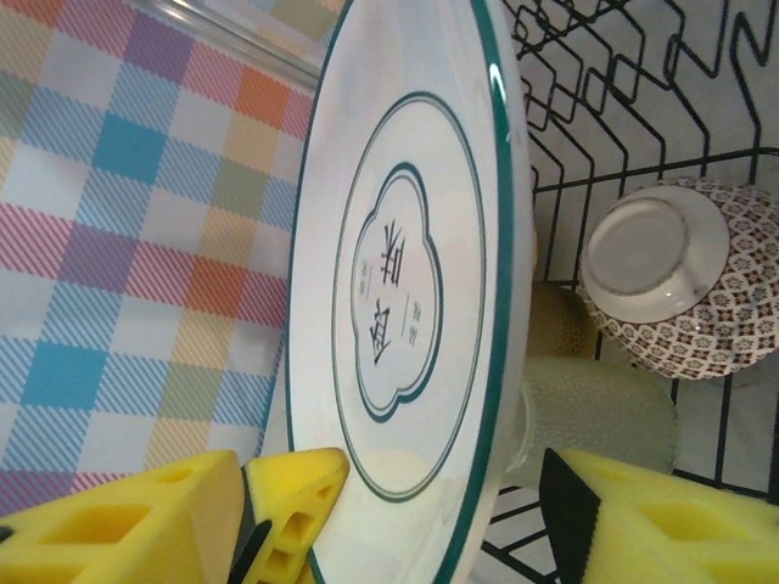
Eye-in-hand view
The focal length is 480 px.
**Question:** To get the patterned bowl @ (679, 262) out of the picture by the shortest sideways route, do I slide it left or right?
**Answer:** Right.

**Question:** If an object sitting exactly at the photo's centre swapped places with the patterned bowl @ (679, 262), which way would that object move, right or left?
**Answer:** Right.

